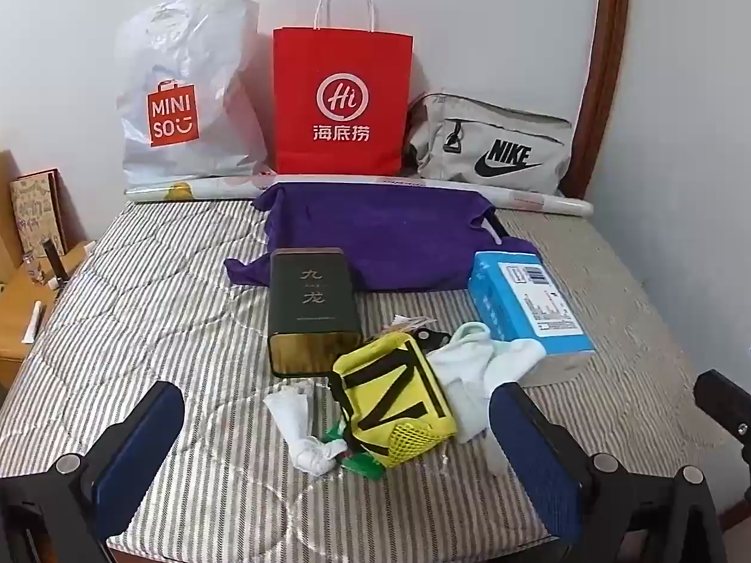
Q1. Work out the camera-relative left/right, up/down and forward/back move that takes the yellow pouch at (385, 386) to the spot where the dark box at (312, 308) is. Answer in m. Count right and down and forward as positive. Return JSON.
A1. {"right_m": -0.059, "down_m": -0.059, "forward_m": 0.038}

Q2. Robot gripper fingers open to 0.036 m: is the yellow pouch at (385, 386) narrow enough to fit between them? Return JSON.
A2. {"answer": false}

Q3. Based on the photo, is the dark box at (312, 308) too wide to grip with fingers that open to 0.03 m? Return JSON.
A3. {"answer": true}

